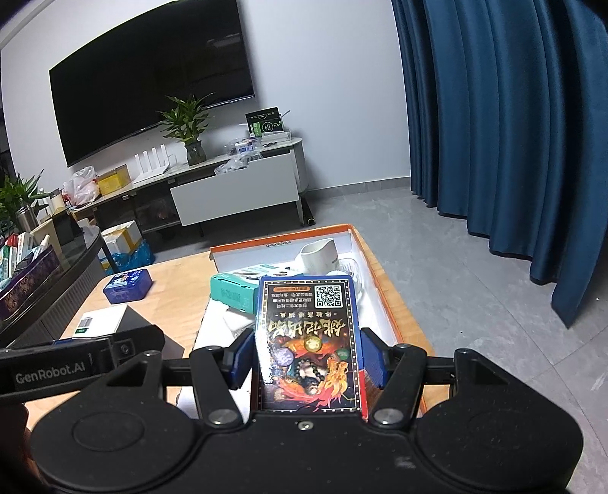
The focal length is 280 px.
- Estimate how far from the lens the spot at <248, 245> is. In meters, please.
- 0.436 m.
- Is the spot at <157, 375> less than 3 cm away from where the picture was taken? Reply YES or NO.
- NO.
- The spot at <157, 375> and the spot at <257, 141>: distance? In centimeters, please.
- 149.9 cm.
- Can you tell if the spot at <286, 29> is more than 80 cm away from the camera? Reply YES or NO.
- YES.
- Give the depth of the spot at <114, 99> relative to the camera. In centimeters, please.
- 120.3 cm.
